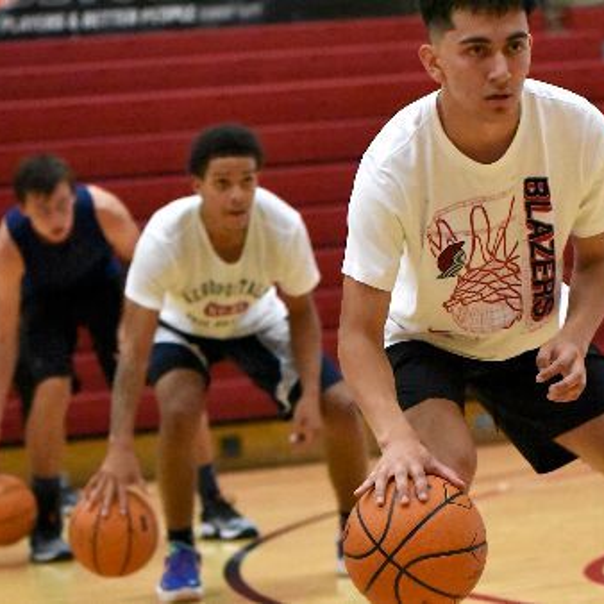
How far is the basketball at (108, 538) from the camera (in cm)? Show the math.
Edges: (67, 533), (159, 533)
True size ~ 29.6 cm
Apparent size = 159 - 67 = 92 px
Focal length ~ 1700 px
Depth = focal length * true size / apparent size = 1700 * 29.6 / 92 = 547.0 cm
